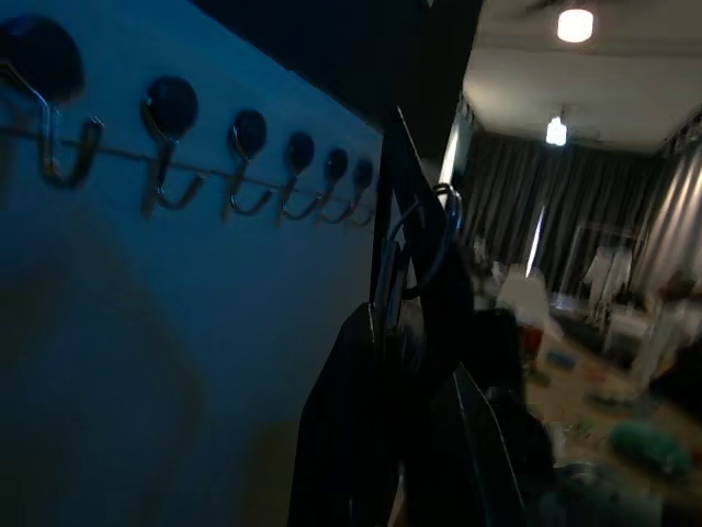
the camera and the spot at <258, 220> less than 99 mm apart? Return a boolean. false
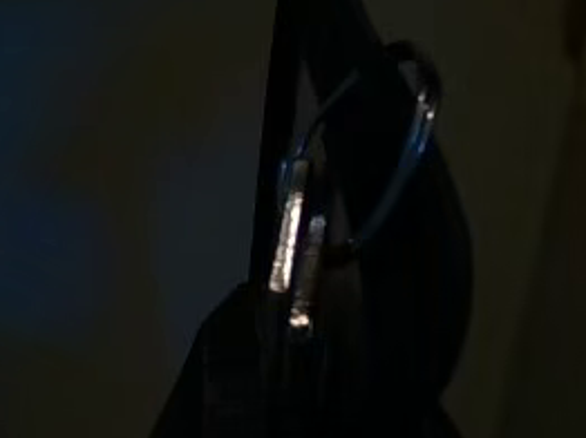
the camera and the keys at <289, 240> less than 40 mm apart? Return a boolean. false
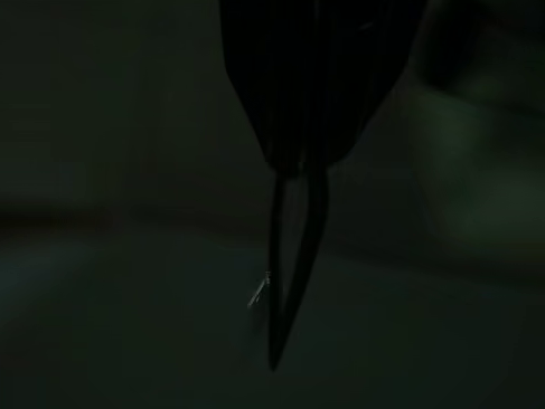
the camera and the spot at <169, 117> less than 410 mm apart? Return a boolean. false
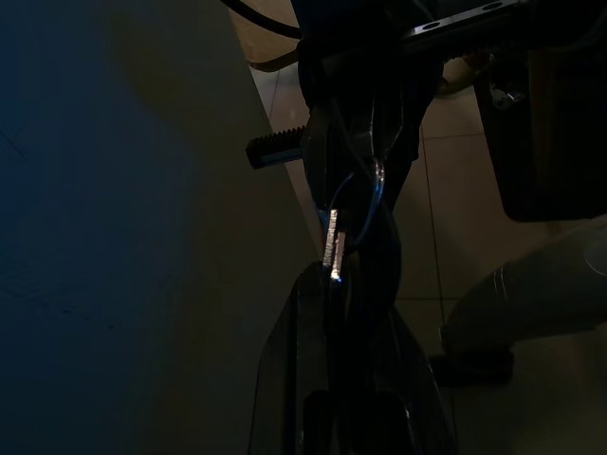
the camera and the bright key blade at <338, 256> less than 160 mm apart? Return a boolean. true
